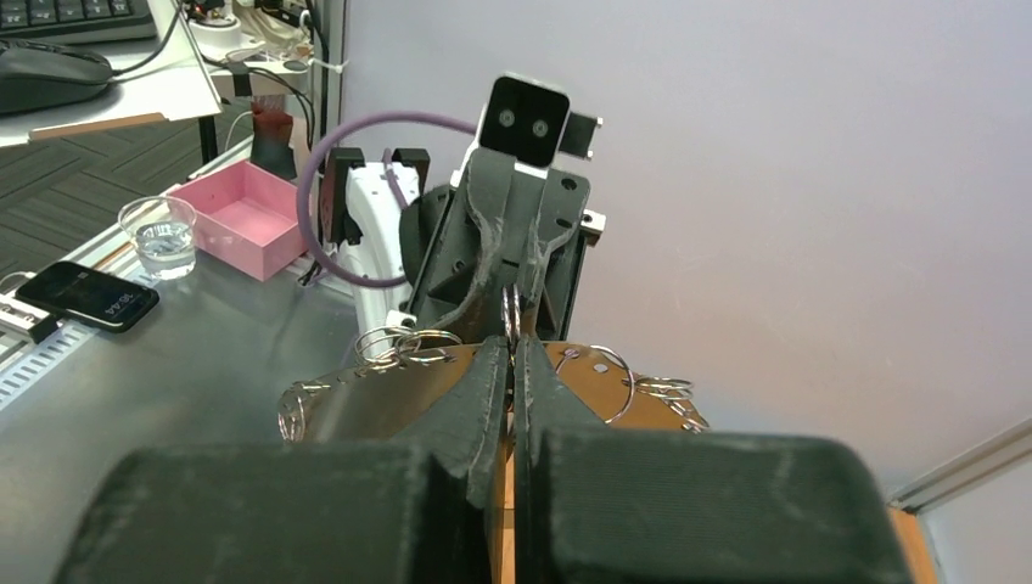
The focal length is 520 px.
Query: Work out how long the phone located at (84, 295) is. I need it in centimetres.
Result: approx. 14.6 centimetres
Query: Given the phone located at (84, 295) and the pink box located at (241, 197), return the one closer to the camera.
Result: the phone
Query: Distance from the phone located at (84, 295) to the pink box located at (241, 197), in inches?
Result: approx. 11.1 inches
